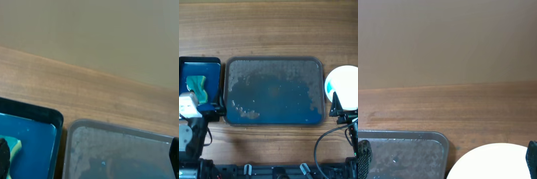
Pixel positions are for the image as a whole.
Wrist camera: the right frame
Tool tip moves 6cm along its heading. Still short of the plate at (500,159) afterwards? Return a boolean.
True
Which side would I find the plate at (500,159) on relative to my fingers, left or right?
right
